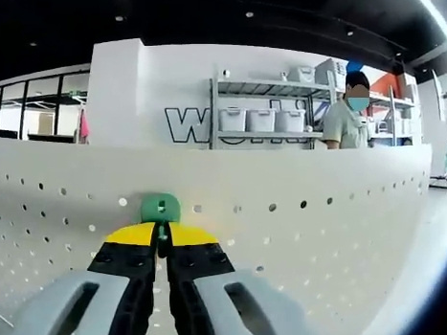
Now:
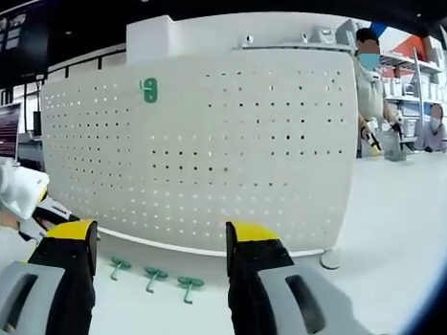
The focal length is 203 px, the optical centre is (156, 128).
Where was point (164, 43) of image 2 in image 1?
[132, 69]
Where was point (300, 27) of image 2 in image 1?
[279, 64]
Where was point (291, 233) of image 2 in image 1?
out of view
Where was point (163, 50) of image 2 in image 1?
[130, 77]
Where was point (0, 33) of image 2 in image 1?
out of view
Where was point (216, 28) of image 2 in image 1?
[190, 58]
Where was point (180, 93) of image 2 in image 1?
[239, 247]
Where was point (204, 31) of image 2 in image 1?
[176, 59]
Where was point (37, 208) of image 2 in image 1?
out of view
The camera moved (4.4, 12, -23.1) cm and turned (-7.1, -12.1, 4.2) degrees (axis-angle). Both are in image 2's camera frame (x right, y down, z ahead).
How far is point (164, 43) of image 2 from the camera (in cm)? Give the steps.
Match in image 1: (132, 69)
Lens distortion: too large to triangulate
Estimated depth ≈ 272.6 cm
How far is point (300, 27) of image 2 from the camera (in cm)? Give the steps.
Match in image 1: (279, 64)
Lens distortion: too large to triangulate
Estimated depth ≈ 203.9 cm
